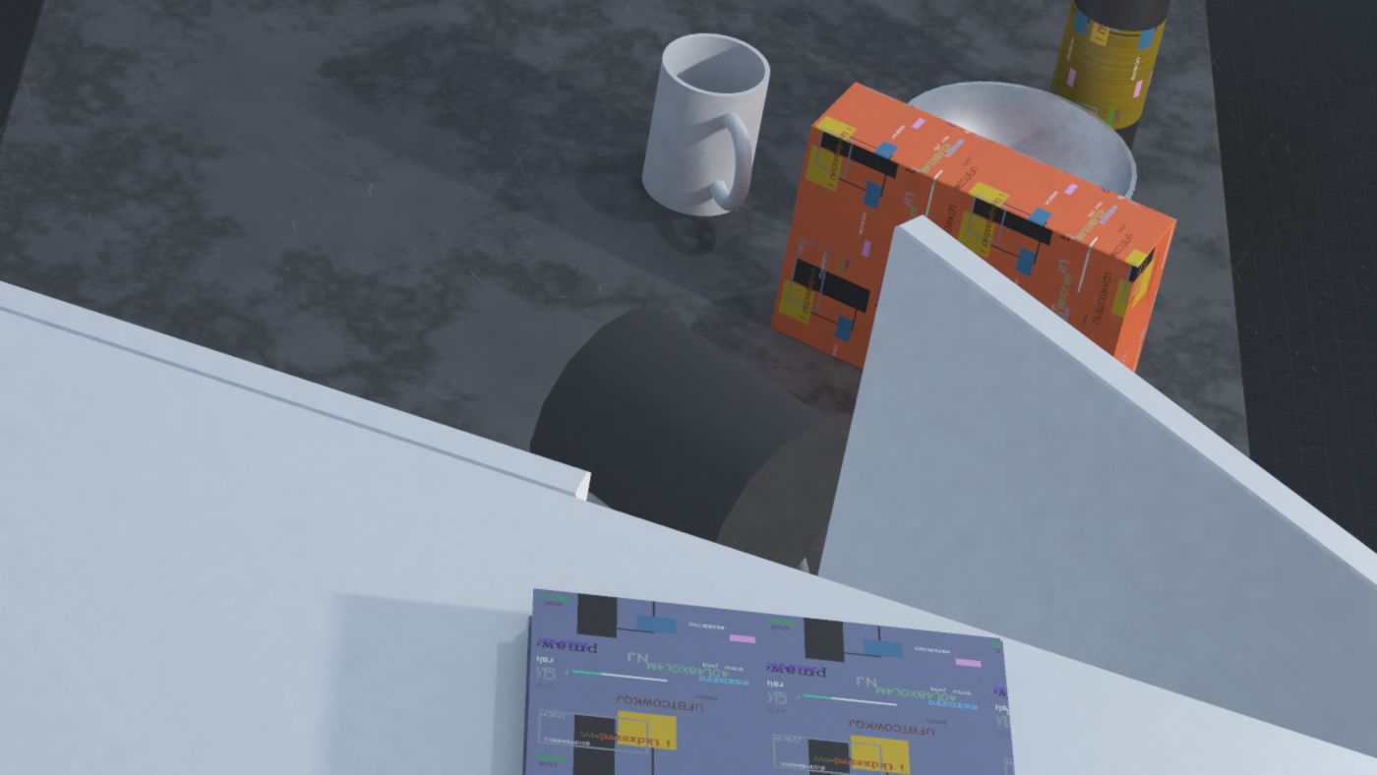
### Find the distance between the mug seen at (705,124) and the camera. Answer in metres.
2.47 m

### What's the z-distance of the spot at pixel (1012,130) from the camera in metres?
2.57 m

### Give me the depth of the spot at pixel (386,478). Answer in metres.
1.31 m

### Can you tell if the spot at pixel (440,678) is closer to the camera than the spot at pixel (877,186)?
Yes

### I'd like the distance from the camera to the spot at pixel (874,298). Answer in metres.
2.39 m

### What is the depth value of the spot at pixel (1057,249) in metres?
2.31 m

### How far is the spot at pixel (877,186) from the mug seen at (705,124) in metres?
0.17 m

### What's the depth to the spot at pixel (1063,175) in metres?
2.34 m

